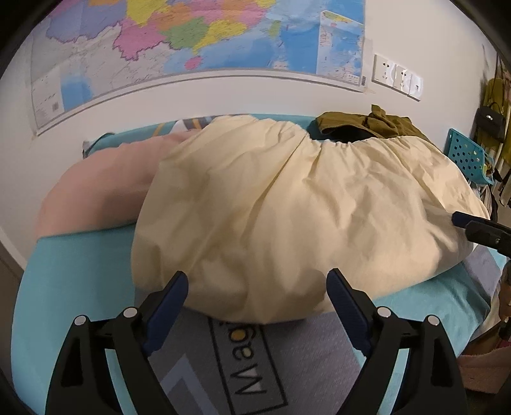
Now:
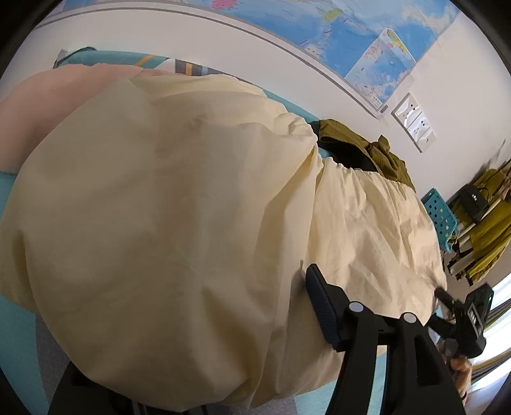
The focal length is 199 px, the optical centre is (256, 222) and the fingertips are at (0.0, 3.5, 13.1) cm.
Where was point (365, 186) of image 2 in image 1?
[366, 151]
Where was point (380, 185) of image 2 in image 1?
[378, 145]
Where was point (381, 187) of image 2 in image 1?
[380, 146]
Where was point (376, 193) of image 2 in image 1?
[376, 153]
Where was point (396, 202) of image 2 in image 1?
[400, 153]
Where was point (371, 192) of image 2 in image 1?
[372, 153]
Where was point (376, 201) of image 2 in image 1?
[379, 159]
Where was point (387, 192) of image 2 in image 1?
[387, 149]
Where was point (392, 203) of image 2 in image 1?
[394, 156]
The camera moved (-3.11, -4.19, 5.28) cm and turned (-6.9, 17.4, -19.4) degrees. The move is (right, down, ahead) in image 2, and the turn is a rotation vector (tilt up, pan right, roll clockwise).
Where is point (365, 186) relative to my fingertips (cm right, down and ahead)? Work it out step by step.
Match in image 1: (366, 151)
Lens distortion: too large to triangulate
Depth by eye ≈ 21.5 cm
Right of the camera ≈ 13.3 cm
Down from the camera ≈ -4.3 cm
Offset = (right, down, depth) − fingertips = (13.3, -4.3, 21.5) − (0.0, 3.5, 13.1) = (13.3, -7.8, 8.4) cm
Is that point where the fingertips would close? no
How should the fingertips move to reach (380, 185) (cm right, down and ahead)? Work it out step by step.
Match in image 1: (378, 145)
Lens distortion: too large to triangulate
Depth by eye ≈ 22.4 cm
Right of the camera ≈ 16.5 cm
Down from the camera ≈ -4.9 cm
Offset = (right, down, depth) − fingertips = (16.5, -4.9, 22.4) − (0.0, 3.5, 13.1) = (16.5, -8.4, 9.3) cm
Is that point where the fingertips would close? no
